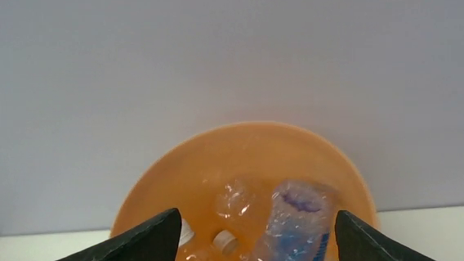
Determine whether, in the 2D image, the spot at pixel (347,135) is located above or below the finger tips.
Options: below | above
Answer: above
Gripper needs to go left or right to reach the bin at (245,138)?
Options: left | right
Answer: left
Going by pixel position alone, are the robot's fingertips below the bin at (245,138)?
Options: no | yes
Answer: yes
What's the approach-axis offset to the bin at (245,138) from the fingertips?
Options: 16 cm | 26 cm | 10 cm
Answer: 16 cm
